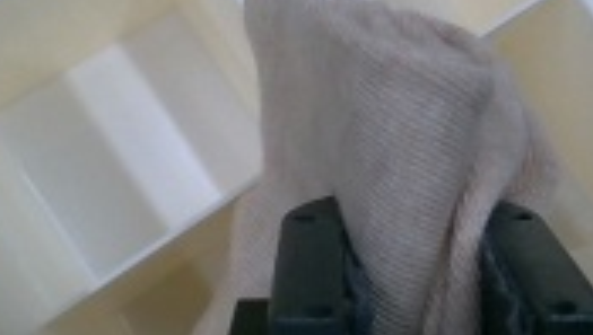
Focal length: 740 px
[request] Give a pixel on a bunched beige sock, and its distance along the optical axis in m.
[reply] (394, 164), 0.085 meters
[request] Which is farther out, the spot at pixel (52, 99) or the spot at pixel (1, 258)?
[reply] The spot at pixel (52, 99).
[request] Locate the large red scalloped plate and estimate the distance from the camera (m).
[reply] Not in this picture.
